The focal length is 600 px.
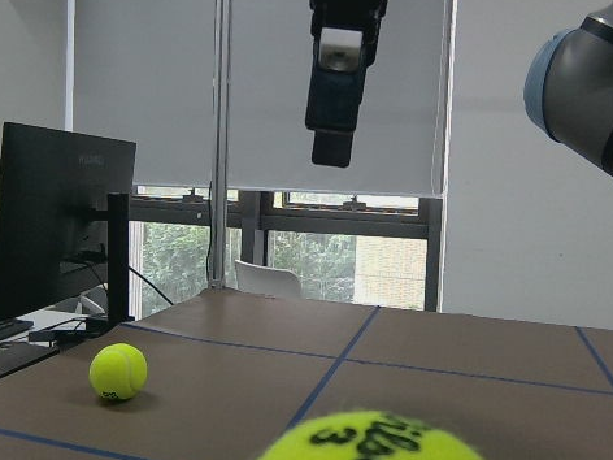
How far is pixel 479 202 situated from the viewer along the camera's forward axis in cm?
240.0

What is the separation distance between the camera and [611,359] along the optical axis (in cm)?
102.1

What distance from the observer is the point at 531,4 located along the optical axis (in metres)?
2.294

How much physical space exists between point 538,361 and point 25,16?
7.990 ft

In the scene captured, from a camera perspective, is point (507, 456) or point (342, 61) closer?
point (342, 61)

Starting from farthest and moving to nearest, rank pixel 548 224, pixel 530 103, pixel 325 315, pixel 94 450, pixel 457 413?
pixel 548 224 > pixel 325 315 > pixel 457 413 > pixel 94 450 > pixel 530 103

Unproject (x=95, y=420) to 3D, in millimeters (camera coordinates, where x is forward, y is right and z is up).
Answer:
(690, -240, -216)

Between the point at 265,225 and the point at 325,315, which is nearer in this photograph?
the point at 325,315

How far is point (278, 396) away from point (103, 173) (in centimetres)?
68.1

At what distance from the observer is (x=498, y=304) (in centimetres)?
241.1

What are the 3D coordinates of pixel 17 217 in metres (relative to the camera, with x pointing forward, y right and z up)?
(0.961, -0.464, 0.020)

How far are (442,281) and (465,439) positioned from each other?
1807 mm

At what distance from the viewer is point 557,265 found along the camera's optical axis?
2348mm

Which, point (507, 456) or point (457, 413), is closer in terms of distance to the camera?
point (507, 456)

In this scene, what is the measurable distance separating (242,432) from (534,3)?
7.107 feet

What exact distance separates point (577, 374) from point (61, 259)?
89.7 centimetres

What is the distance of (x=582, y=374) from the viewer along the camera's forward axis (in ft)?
3.077

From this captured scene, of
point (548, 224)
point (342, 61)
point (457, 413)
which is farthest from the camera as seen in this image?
point (548, 224)

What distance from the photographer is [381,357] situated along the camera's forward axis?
0.969 meters

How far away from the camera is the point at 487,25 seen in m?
2.337

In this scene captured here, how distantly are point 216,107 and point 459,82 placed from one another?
1317mm

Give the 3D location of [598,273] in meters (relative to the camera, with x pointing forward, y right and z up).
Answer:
(2.317, 1.106, -0.164)

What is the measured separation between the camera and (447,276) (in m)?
2.453
